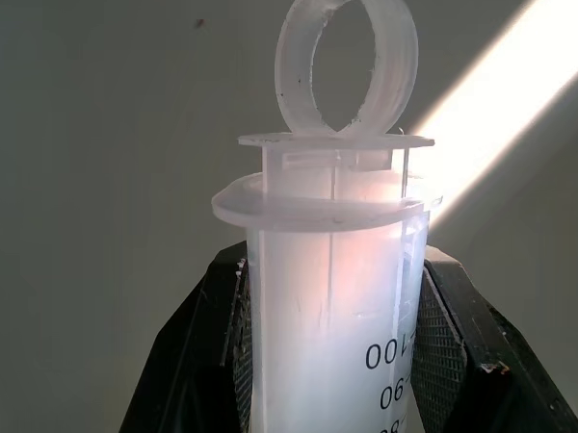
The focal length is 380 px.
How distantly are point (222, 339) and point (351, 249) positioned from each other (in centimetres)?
2.7

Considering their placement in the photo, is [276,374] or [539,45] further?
[539,45]

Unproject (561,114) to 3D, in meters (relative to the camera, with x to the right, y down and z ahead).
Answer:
(0.099, -0.037, 0.137)

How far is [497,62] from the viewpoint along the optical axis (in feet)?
0.456

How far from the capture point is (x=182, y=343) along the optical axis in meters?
0.064

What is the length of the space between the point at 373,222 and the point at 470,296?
0.024m

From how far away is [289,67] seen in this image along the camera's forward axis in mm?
79

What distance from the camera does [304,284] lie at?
0.071 meters

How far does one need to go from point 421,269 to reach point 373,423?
3.4 cm

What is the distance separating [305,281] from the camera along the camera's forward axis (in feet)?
0.234

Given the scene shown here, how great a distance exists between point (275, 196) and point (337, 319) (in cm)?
2.7

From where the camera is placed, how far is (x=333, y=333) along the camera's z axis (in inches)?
2.85

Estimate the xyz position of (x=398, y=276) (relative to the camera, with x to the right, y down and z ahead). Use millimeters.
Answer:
(21, 12, 72)

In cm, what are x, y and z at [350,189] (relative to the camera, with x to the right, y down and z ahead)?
(1.2, -0.5, 7.3)

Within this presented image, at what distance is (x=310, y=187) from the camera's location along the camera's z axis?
0.244 feet

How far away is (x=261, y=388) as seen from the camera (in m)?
0.082

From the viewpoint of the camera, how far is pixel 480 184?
141 millimetres

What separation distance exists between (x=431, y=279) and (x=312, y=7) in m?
0.060

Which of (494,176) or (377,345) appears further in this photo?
(494,176)

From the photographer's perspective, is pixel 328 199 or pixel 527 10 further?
pixel 527 10
